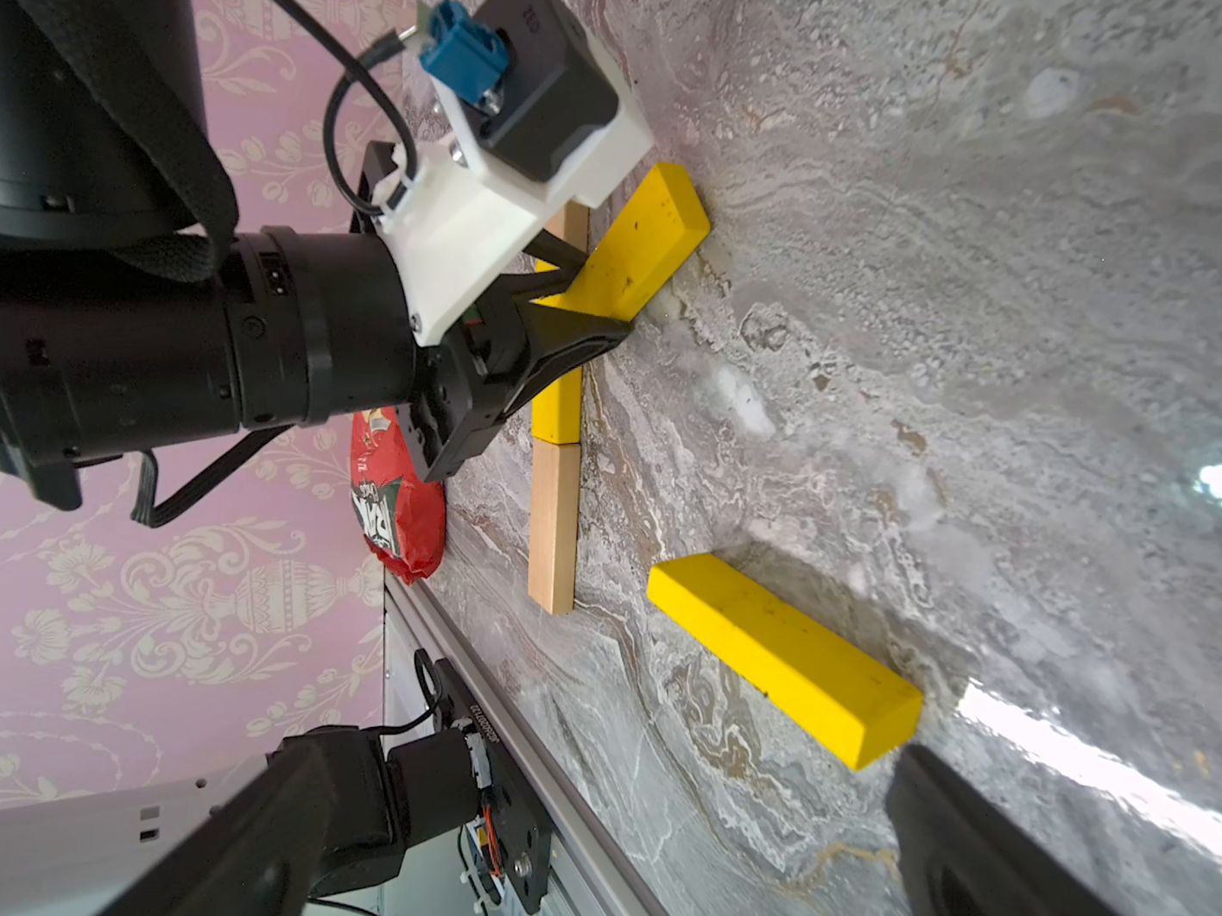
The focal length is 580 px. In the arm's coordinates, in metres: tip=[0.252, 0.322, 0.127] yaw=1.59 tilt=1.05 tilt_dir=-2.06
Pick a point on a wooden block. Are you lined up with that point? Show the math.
Wooden block: pixel (845, 698)
Spot straight below the gripper: (956, 644)
Gap right in the image ≈ -0.017 m
Gap up in the image ≈ -0.014 m
Image right, in the arm's axes = (cos(yaw), sin(yaw)) = (cos(1.59), sin(1.59)) = (-0.019, 1.000)
Image up, in the arm's axes = (-sin(yaw), cos(yaw)) = (-1.000, -0.019)
Move = gap right × image right + gap up × image up = -0.017 × (-0.019, 1.000) + (-0.014) × (-1.000, -0.019) = (0.014, -0.017) m
New position = tip + move = (0.252, 0.322) + (0.014, -0.017) = (0.266, 0.305) m
Length of the move = √(0.014² + (-0.017)²) = 0.022 m
Lined up (within 0.02 m)? 0.022 ≥ 0.02, so no
